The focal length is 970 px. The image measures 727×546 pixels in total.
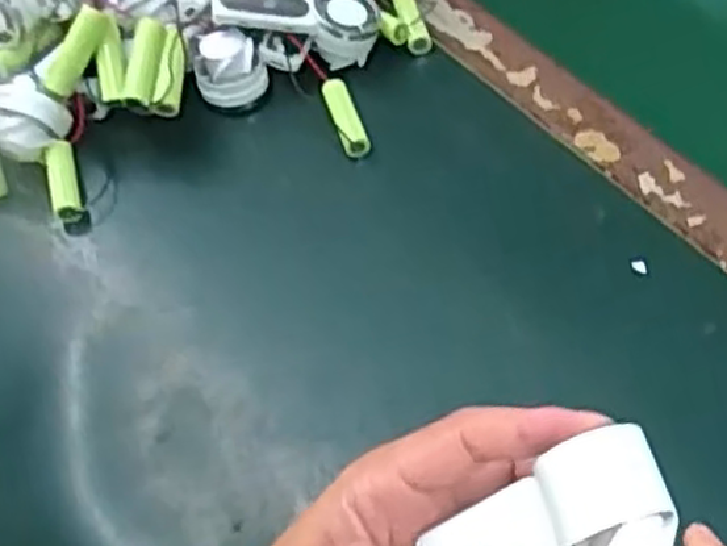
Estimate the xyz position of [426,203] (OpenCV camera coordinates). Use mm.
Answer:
(37, -39, 548)

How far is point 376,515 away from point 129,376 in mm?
214

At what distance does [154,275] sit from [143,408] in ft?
0.280

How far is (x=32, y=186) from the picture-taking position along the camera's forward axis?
59.9 centimetres

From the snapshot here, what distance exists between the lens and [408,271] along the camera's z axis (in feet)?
1.732

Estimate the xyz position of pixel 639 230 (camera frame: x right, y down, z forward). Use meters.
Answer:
(0.153, -0.024, 0.518)

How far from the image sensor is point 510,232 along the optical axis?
0.527m

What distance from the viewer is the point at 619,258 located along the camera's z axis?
0.507 meters

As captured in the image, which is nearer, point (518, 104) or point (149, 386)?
point (149, 386)

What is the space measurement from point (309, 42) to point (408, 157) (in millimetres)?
94

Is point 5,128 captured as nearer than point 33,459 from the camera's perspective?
No

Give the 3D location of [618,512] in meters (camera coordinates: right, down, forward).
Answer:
(0.077, 0.073, 0.284)

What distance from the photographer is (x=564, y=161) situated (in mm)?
554

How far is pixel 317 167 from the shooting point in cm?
57.7

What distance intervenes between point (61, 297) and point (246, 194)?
0.111 meters

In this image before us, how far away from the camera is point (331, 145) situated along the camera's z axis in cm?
58.4

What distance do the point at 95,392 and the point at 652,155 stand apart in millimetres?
323

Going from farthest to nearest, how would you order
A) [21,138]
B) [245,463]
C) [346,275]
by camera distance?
[21,138] > [346,275] > [245,463]

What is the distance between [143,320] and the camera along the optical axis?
1.740 feet

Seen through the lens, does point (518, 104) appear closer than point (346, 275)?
No

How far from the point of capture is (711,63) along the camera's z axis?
655mm

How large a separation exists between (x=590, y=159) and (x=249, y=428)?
0.243 m

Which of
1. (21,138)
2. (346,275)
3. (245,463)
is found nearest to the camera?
(245,463)
